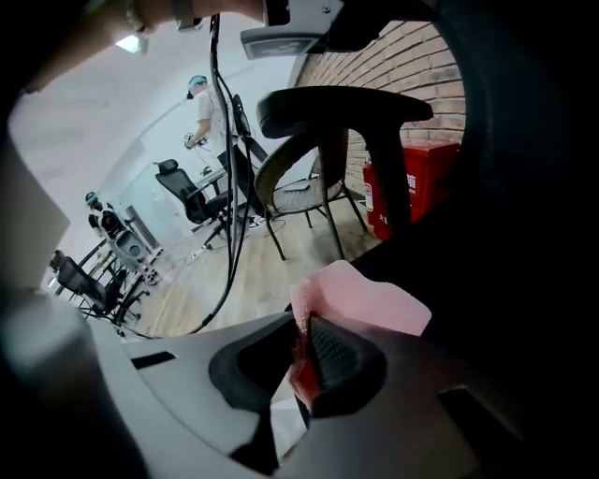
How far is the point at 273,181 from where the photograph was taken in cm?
53.7

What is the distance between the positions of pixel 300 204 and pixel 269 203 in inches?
6.06

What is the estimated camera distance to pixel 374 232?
2.882 ft

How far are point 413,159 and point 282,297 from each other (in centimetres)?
87.3

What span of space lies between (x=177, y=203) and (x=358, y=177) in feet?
11.498

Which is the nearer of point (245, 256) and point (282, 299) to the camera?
point (282, 299)

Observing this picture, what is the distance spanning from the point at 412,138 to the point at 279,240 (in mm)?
1177

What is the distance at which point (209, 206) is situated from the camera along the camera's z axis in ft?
4.885

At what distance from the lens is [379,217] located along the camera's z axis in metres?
0.767

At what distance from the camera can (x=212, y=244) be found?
177.0cm

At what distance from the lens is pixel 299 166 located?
8.312ft

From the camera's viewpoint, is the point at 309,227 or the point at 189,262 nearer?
the point at 309,227

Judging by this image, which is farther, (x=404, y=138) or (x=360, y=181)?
(x=360, y=181)

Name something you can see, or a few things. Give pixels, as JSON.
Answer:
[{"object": "cloth", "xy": [360, 300]}]

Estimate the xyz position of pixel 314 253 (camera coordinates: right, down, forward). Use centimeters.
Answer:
(8.8, 10.0, 98.2)

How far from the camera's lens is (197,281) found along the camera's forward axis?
1.184 m

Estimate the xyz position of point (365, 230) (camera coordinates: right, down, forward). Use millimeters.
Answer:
(455, -58, 955)

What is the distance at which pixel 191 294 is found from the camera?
104.4 cm
